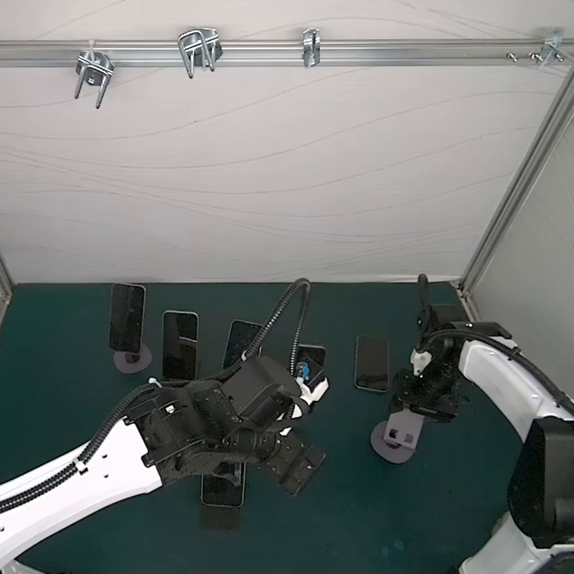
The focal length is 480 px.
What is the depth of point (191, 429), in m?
0.458
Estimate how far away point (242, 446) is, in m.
0.520
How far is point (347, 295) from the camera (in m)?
1.237
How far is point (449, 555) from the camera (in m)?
0.836
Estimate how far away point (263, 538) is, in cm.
84.9
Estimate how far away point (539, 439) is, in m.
0.486
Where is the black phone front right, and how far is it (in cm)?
(372, 354), 110.3 cm
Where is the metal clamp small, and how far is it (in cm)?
(311, 49), 80.7 cm
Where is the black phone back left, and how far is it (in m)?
(128, 335), 1.028 m
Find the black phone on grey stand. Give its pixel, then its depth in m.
(246, 333), 0.974 m
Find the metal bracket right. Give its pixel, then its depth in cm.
(555, 47), 78.4 cm
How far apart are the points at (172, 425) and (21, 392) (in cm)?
68.8
